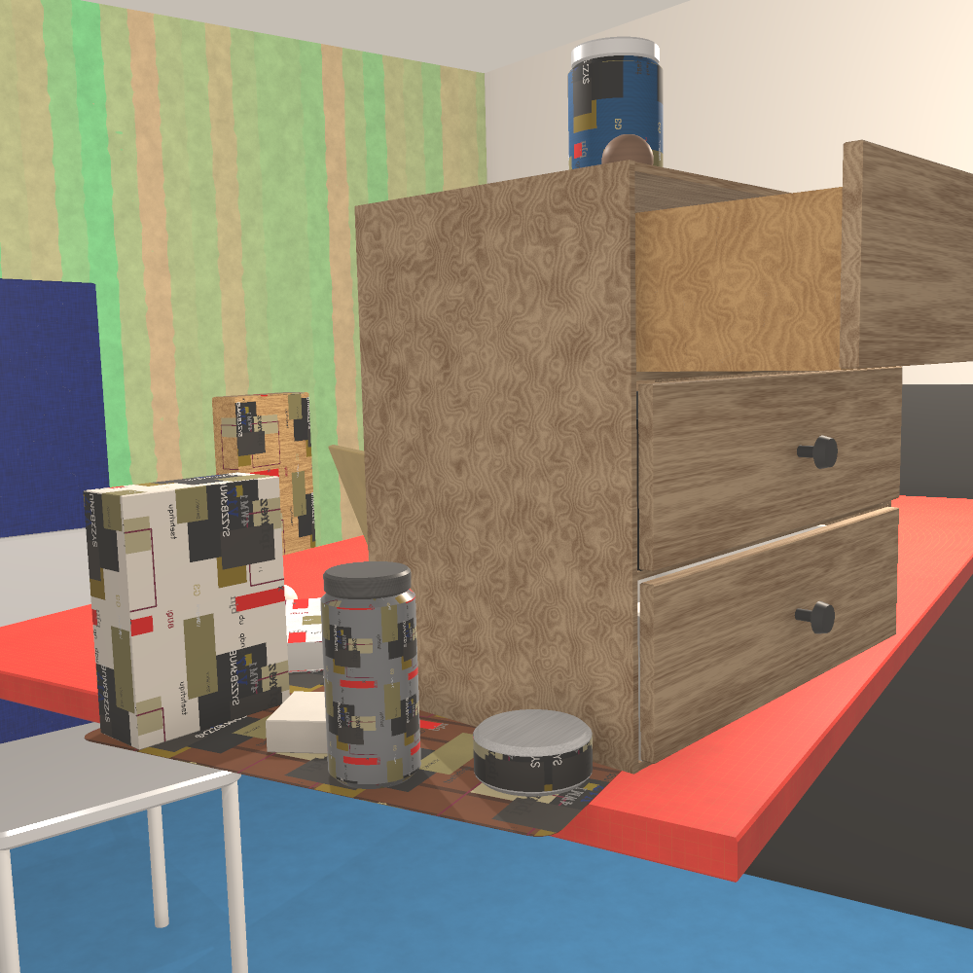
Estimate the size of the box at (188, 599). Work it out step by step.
Actual size ≈ 20.6 cm
Edge pixels: (180, 478), (198, 730)
Apparent size = √((198 − 180)² + (730 − 478)²) = 253 px
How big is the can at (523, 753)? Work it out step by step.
Actual size ≈ 8.2 cm
Edge pixels: (474, 753), (592, 753)
Apparent size = 592 − 474 = 118 px
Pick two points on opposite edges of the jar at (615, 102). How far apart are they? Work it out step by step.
Actual size ≈ 7.8 cm
Edge pixels: (569, 103), (662, 102)
Apparent size = √((662 − 569)² + (103 − 102)²) = 93 px
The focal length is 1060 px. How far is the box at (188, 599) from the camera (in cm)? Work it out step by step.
Distance = focal length × actual size ÷ apparent size = 1060 × 20.6 ÷ 253 = 86.3 cm
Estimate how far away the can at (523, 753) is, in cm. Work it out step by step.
Distance = focal length × actual size ÷ apparent size = 1060 × 8.2 ÷ 118 = 73.7 cm
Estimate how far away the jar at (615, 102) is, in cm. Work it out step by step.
Distance = focal length × actual size ÷ apparent size = 1060 × 7.8 ÷ 93 = 88.9 cm
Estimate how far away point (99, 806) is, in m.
1.712
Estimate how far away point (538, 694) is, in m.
0.811
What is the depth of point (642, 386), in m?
0.728
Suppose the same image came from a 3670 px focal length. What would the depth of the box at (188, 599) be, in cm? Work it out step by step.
Distance = focal length × actual size ÷ apparent size = 3670 × 20.6 ÷ 253 = 298.8 cm
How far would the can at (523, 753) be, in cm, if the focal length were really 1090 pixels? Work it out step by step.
Distance = focal length × actual size ÷ apparent size = 1090 × 8.2 ÷ 118 = 75.7 cm
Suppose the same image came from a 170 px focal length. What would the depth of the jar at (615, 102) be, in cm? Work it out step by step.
Distance = focal length × actual size ÷ apparent size = 170 × 7.8 ÷ 93 = 14.3 cm
